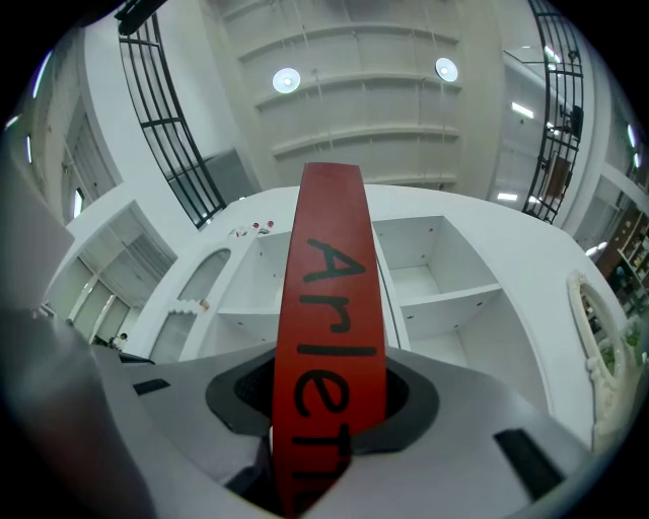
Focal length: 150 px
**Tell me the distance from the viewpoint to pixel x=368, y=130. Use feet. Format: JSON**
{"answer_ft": 10.9}

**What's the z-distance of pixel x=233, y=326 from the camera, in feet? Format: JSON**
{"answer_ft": 1.3}

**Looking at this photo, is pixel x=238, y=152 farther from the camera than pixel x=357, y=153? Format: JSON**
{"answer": false}

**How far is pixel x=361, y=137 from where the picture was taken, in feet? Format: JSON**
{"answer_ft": 11.5}

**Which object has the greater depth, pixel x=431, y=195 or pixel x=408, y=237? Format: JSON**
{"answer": "pixel x=431, y=195"}

